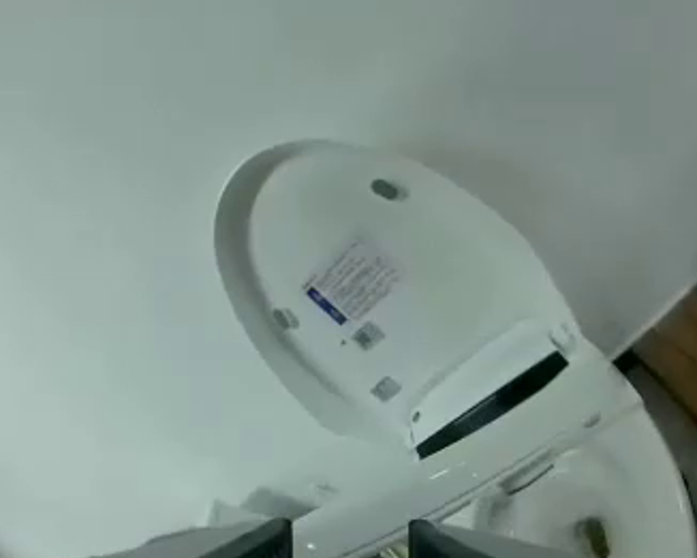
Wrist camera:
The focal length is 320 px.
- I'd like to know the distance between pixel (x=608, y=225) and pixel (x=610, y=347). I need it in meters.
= 0.329
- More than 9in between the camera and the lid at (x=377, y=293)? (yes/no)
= Yes.
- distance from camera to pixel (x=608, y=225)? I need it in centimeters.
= 54.9
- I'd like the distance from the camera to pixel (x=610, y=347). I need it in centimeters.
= 66.7
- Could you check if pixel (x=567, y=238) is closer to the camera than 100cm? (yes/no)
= Yes.
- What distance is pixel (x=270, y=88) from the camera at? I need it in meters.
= 0.462
